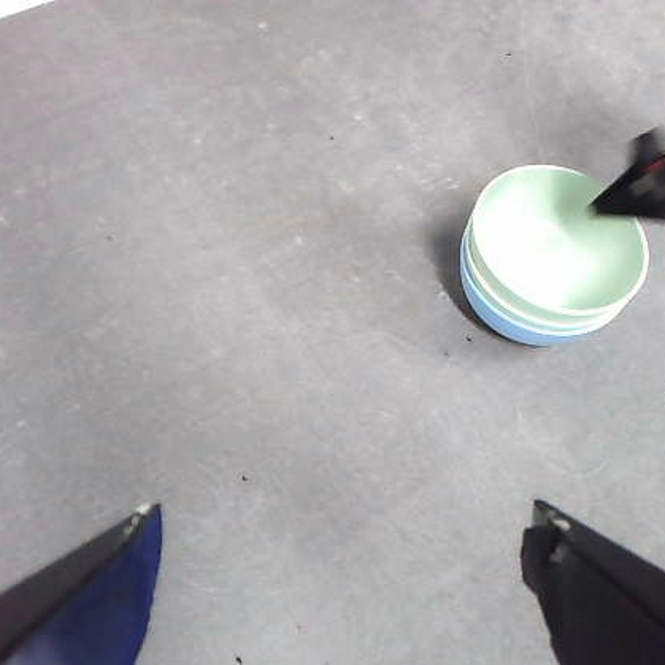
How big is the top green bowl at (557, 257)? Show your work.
Actual size: about 13.9 cm
Edge pixels: (492, 182), (619, 308)
Size in pixels = sqrt((619 - 492)^2 + (308 - 182)^2) = 179 px
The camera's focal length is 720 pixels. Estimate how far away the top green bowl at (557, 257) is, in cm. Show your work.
Depth = focal length * actual size / size in pixels = 720 * 13.9 / 179 = 55.9 cm
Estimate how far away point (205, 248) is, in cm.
61.2
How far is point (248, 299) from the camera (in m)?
0.592
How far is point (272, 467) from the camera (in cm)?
52.8
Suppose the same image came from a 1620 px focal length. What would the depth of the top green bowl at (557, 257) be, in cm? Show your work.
Depth = focal length * actual size / size in pixels = 1620 * 13.9 / 179 = 125.8 cm
